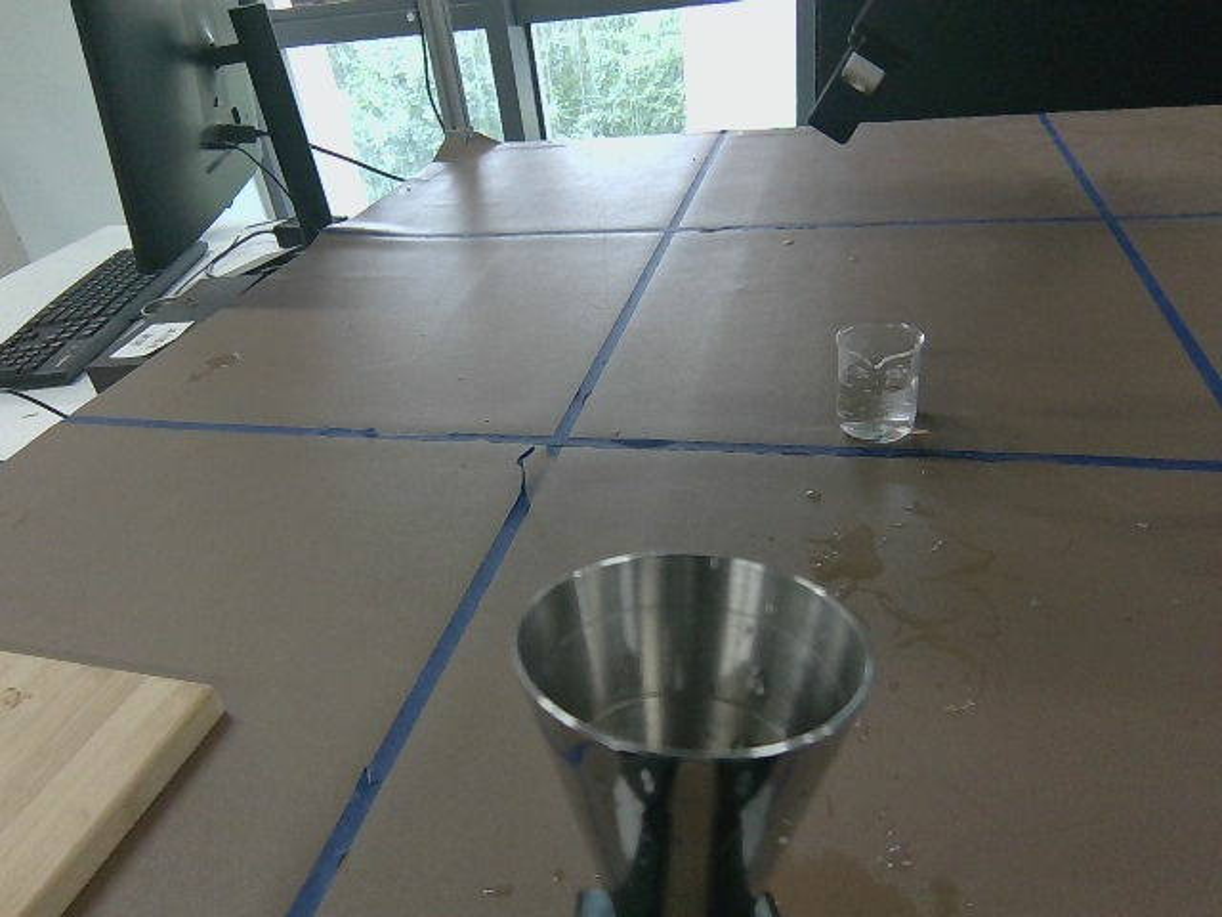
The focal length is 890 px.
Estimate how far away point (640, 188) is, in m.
1.03
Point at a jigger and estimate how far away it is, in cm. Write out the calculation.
Position in the image: (697, 772)
Edge pixels: (543, 735), (842, 735)
Size in pixels = 842 − 543 = 299 px
Physical size ≈ 5.7 cm
Depth = focal length × physical size ÷ size in pixels = 890 × 5.7 ÷ 299 = 17.0 cm
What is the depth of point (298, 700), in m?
0.41
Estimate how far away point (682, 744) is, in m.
0.20
